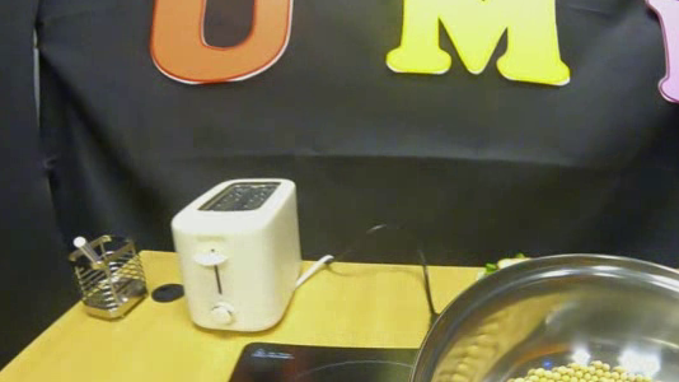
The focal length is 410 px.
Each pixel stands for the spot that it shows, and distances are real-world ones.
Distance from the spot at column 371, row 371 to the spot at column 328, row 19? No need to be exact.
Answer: Approx. 0.66 metres.
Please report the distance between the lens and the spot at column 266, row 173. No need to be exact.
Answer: Approx. 0.76 metres.
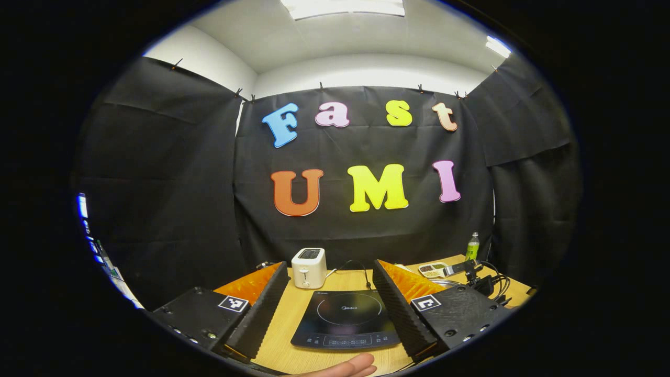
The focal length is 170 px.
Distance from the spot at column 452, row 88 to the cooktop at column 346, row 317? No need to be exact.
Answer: Approx. 2.15 metres.
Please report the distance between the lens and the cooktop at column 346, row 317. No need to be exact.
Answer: Approx. 0.35 metres.
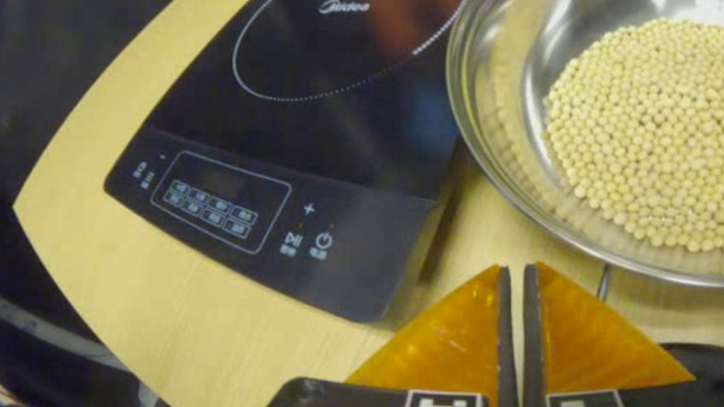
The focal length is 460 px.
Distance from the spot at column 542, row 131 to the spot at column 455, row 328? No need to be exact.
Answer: Approx. 0.15 metres.
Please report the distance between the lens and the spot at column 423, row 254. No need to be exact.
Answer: Approx. 0.19 metres.
